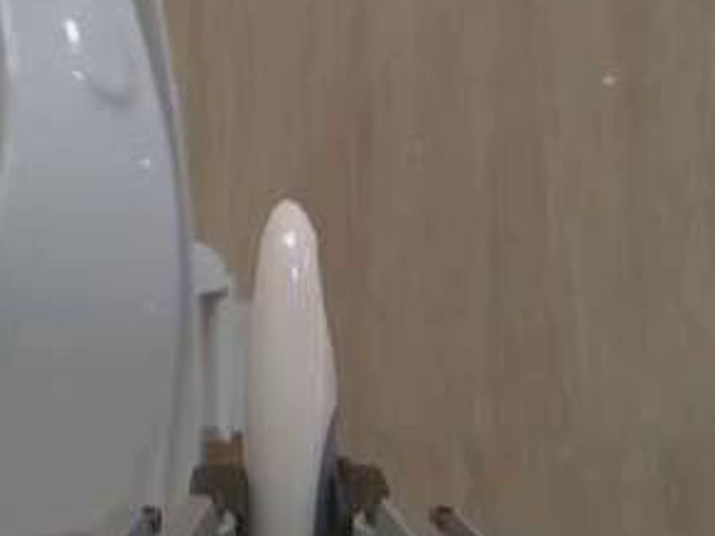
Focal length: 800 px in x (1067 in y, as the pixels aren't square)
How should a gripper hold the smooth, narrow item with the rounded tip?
Firmly but gently, as it may slip
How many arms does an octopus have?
An octopus has eight arms.
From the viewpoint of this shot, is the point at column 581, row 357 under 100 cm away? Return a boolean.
true
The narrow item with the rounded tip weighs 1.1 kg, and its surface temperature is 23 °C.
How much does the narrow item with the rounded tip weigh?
It weighs 1.1 kg.
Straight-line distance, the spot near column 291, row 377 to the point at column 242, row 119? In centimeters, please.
62.0
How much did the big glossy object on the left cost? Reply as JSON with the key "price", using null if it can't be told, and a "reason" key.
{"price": null, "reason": "The photo doesn't show what it cost."}
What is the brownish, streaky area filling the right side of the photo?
A wood-look surface
